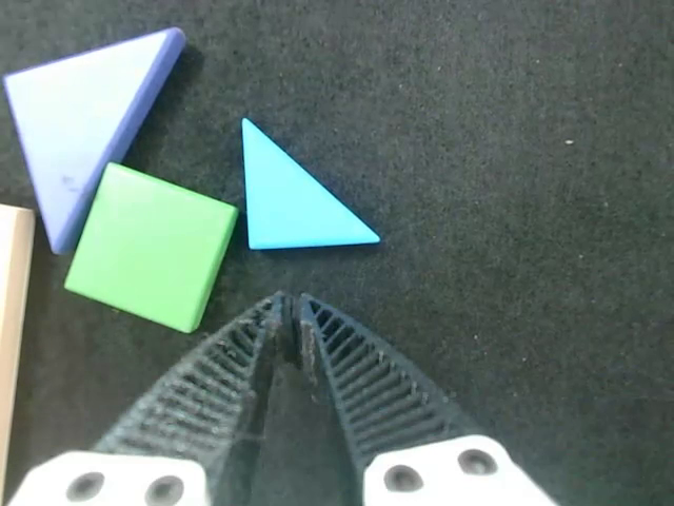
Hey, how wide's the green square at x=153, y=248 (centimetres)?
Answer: Approx. 3.8 centimetres.
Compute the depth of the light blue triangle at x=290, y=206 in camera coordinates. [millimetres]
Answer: Approx. 128 millimetres.
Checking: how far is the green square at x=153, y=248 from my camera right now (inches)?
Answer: Approx. 5.1 inches.
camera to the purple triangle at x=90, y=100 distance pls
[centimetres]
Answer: Approx. 12.9 centimetres.
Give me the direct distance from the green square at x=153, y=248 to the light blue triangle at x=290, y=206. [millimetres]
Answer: Approx. 39 millimetres.
